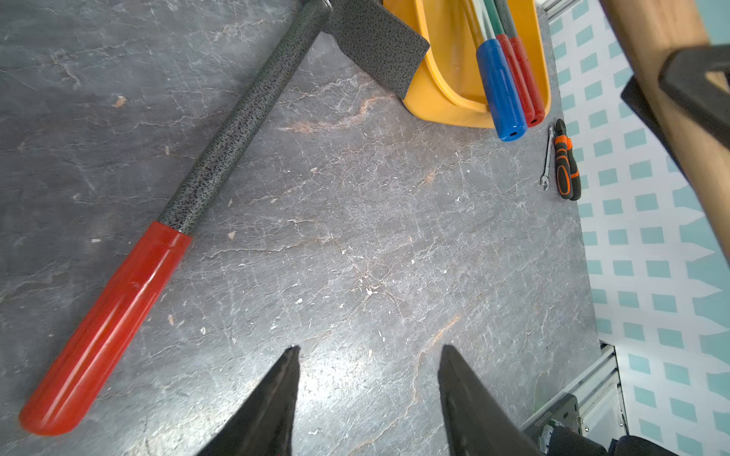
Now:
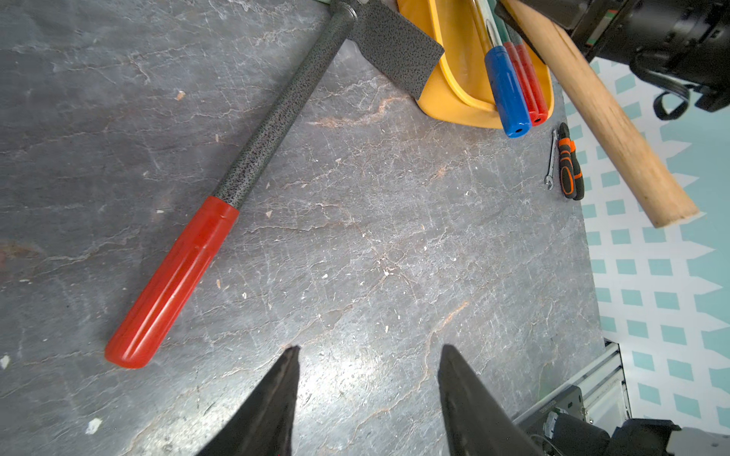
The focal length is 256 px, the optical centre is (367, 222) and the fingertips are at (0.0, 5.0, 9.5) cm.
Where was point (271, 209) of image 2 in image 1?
[234, 229]
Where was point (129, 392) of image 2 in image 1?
[60, 455]
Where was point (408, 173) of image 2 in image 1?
[394, 180]
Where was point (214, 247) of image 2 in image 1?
[160, 282]
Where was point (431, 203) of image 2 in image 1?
[419, 212]
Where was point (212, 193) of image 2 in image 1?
[158, 217]
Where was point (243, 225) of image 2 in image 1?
[201, 250]
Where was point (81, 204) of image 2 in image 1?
out of view
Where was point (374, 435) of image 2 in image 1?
out of view
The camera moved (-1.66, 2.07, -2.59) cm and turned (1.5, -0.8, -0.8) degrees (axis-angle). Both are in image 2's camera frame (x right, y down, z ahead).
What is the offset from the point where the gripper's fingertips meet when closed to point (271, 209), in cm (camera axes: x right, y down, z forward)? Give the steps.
Match in image 1: (234, 229)
Lens distortion: small
Without the rotation = (234, 229) rotated by (-1.5, 0.8, 0.8) degrees = (238, 234)
Disparity in x = 238 - 271 = -33 px
Pixels from centre = 238 - 367 = -129 px
Depth = (focal length × move right - pixels from centre × move ahead) / disparity = (256 × (-1.66) - (-129) × (-2.59)) / (-33) = (-424.96 - 334.11) / (-33) = -759.07 / (-33) = 23.0 cm
Right of the camera = (x - centre x) × depth / focal length = (271 - 367) × 23.0 / 256 = -8.6 cm
Down from the camera = (y - centre y) × depth / focal length = (209 - 222) × 23.0 / 256 = -1.2 cm
Offset = (right, down, depth) - fingertips = (-8.6, -1.2, 23.0) - (0.0, 5.0, 9.5) = (-8.6, -6.2, 13.5) cm
Would the fingertips close on that exact spot? no
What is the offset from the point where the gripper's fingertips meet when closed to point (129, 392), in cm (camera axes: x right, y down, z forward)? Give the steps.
Match in image 1: (60, 455)
Lens distortion: small
Without the rotation = (60, 455) rotated by (-1.5, 0.8, 0.8) degrees = (58, 459)
Disparity in x = 58 - 129 = -71 px
Pixels from centre = 58 - 367 = -309 px
Depth = (focal length × move right - pixels from centre × move ahead) / disparity = (256 × (-1.66) - (-309) × (-2.59)) / (-71) = (-424.96 - 800.31) / (-71) = -1225.27 / (-71) = 17.3 cm
Right of the camera ≈ -16.2 cm
Down from the camera ≈ 10.9 cm
Offset = (right, down, depth) - fingertips = (-16.2, 10.9, 17.3) - (0.0, 5.0, 9.5) = (-16.2, 5.9, 7.8) cm
Would the fingertips close on that exact spot? no
